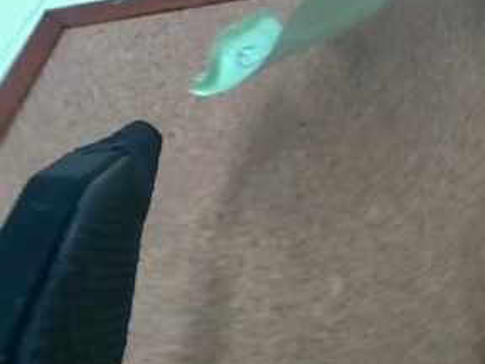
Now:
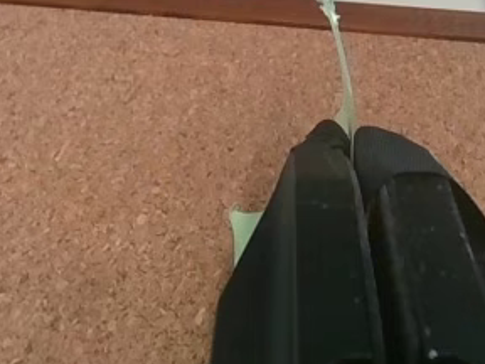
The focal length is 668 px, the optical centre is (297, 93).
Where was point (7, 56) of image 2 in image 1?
[146, 58]
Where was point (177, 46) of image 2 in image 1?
[287, 15]
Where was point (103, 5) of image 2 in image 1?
out of view
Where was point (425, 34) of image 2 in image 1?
out of view
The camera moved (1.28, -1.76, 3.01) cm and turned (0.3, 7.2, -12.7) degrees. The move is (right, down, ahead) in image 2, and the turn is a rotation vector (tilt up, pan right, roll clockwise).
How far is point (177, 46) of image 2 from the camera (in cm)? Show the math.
Same point in image 1: (287, 15)
Lens distortion: small
With the camera's turn undone = (287, 15) rotated by (-0.3, -7.2, 12.7) degrees = (220, 8)
Disparity in x = 220 - 177 = 43 px
Pixels from centre = 220 - 297 = -77 px
Depth = (focal length * move right - pixels from centre * move ahead) / disparity = (668 * 1.28 - (-77) * 3.01) / 43 = (855.04 - (-231.77)) / 43 = 1086.81 / 43 = 25.3 cm
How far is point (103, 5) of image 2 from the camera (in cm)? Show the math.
Same point in image 1: out of view, so can't triangulate
Depth ≈ 26.7 cm
